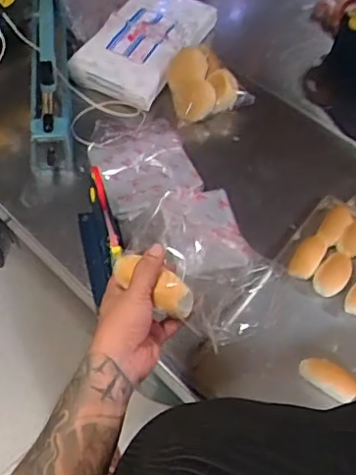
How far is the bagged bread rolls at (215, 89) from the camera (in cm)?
112.5
